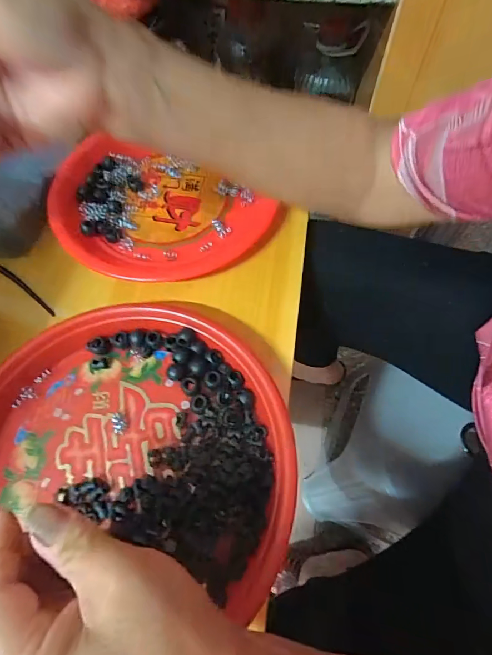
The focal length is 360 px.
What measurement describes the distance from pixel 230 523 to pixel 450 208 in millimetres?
264

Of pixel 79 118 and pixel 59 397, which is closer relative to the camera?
pixel 79 118

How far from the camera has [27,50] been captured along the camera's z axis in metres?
0.16

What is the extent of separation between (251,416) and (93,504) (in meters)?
0.12

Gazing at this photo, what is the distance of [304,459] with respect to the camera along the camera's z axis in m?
0.75

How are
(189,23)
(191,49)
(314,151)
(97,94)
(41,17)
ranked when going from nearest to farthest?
(41,17)
(97,94)
(314,151)
(189,23)
(191,49)

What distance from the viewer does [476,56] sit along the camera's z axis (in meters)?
0.52

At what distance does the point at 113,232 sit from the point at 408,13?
482 mm

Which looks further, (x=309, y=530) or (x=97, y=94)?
(x=309, y=530)

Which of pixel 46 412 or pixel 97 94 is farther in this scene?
pixel 46 412

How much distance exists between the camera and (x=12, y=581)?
160mm

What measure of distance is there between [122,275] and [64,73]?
166mm

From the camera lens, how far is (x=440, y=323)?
1.456 ft

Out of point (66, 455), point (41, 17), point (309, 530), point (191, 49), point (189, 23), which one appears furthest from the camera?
point (191, 49)

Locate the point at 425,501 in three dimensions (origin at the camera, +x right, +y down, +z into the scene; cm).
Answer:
(21.2, 20.5, 44.6)

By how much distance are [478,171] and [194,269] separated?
0.22 meters

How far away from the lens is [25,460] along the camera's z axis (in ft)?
0.90

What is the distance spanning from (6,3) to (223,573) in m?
0.32

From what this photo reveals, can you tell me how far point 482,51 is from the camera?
0.51 metres

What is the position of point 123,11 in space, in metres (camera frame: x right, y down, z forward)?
(-0.275, -0.709, 0.767)

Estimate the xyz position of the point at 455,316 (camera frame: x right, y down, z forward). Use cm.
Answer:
(25.0, -1.4, 43.6)

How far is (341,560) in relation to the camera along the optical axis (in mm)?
584

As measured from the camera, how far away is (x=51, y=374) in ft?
0.98
